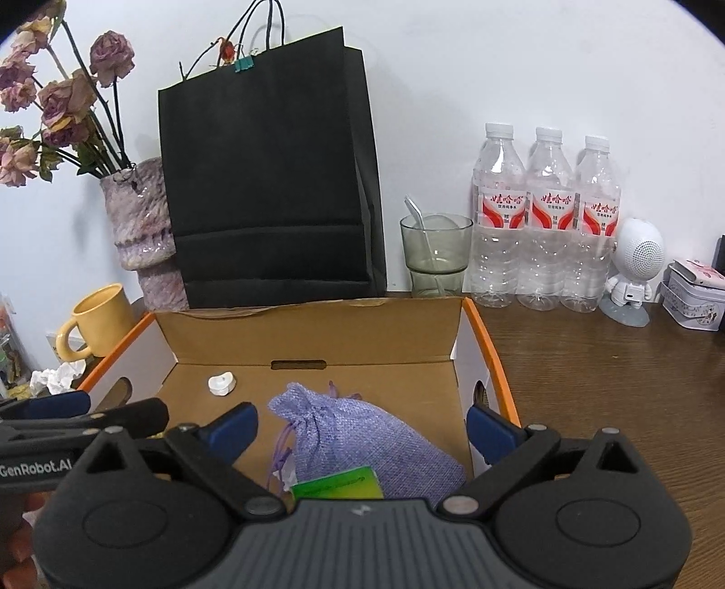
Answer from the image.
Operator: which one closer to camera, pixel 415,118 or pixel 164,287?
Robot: pixel 415,118
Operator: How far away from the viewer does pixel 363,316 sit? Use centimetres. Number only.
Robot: 30.1
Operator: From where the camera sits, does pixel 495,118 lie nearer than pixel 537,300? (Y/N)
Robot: Y
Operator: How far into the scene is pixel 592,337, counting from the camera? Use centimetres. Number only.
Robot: 33.2
